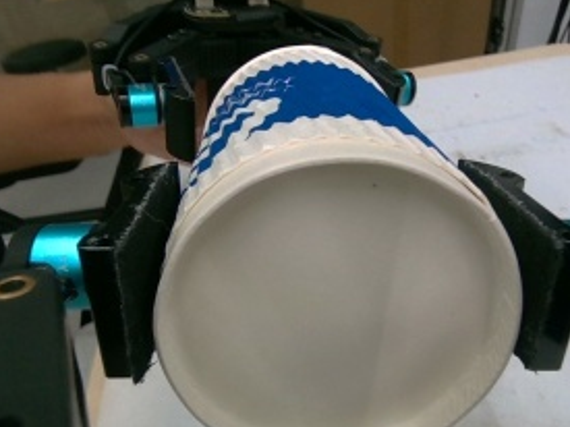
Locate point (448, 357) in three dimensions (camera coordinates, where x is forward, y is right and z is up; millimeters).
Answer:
(82, 30, -26)

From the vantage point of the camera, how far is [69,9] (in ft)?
7.464

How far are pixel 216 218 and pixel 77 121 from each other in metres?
0.324

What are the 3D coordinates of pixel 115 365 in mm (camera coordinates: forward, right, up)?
(80, -31, -27)

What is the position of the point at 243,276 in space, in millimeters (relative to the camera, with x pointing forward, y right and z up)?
(75, -7, -11)

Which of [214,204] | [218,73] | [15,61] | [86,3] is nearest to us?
[214,204]

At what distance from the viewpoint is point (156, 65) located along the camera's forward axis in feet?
0.560

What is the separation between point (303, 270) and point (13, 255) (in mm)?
52

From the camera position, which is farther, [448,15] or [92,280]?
[448,15]

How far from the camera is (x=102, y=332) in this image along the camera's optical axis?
77mm

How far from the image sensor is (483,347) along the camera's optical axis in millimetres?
81

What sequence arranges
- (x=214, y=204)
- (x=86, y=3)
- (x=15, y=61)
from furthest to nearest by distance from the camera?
(x=86, y=3) → (x=15, y=61) → (x=214, y=204)

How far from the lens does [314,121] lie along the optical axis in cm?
7.7

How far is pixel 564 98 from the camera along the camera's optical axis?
1.485 feet

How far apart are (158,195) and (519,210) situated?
71 millimetres

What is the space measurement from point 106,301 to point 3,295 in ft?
0.050

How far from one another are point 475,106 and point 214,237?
0.456 m

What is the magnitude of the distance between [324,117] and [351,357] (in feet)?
0.142

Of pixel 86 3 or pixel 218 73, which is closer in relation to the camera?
pixel 218 73

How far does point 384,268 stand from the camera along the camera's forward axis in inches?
2.96

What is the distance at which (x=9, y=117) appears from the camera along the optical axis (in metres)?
0.345

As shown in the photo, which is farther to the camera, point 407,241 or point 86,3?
point 86,3

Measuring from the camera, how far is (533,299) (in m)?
0.080
